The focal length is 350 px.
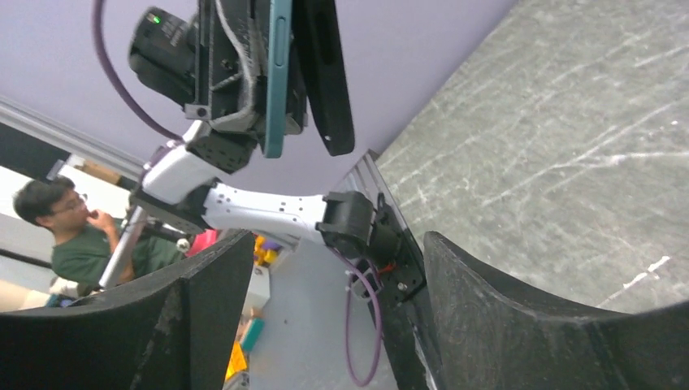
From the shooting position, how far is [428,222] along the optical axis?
0.574 metres

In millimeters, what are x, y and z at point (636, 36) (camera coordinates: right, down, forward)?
(361, -198, 440)

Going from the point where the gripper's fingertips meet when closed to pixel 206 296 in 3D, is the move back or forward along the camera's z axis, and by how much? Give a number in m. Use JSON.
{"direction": "back", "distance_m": 0.051}

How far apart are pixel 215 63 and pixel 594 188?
40.7cm

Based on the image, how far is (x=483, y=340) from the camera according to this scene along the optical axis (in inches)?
3.02

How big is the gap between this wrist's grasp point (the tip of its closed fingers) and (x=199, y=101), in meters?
0.146

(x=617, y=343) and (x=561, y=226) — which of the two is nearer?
(x=617, y=343)

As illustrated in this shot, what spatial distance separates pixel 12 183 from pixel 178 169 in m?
2.924

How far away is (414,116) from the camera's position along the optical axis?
800mm

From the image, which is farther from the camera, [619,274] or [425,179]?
[425,179]

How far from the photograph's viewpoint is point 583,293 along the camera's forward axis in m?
0.354

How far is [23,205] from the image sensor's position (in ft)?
4.552

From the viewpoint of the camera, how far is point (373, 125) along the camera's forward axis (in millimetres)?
790

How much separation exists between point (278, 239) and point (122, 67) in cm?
48.8

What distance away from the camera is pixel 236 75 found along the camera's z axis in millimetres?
210

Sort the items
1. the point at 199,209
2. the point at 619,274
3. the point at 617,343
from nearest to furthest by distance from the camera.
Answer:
the point at 617,343
the point at 619,274
the point at 199,209

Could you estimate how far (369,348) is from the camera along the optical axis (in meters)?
0.540

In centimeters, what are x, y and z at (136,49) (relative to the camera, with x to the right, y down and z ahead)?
(-16.8, -11.2, 27.3)

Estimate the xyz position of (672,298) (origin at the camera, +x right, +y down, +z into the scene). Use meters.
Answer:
(0.278, 0.091, 0.301)

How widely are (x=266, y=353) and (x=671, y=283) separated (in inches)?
27.86

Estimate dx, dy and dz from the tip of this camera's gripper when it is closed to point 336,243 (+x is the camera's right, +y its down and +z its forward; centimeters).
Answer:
(-1.5, 5.4, 36.6)

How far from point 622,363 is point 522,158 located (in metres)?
0.499

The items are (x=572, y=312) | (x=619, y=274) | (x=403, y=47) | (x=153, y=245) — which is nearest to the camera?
(x=572, y=312)

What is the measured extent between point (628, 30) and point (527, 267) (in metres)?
0.338

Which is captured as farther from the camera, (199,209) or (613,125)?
(199,209)

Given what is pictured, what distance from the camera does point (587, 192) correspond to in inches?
15.64

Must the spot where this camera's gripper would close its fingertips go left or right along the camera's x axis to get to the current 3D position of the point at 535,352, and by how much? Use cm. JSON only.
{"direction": "right", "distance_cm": 3.5}
